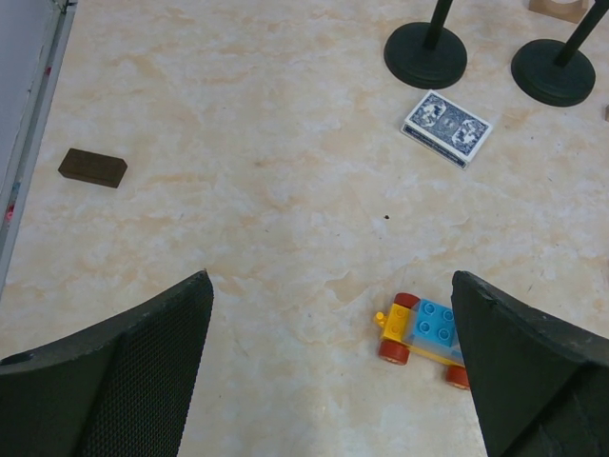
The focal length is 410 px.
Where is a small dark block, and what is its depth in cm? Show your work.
Location: (88, 167)
Opposite edges: (63, 161), (123, 174)
Size in the image = √((123 − 63)² + (174 − 161)²) = 61 px
Real size ≈ 6.4 cm
Distance from the camera = focal length × real size / size in the image = 410 × 6.4 / 61 = 43.0 cm
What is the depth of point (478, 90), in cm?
53.2
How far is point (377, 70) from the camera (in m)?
0.533
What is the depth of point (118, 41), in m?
0.522
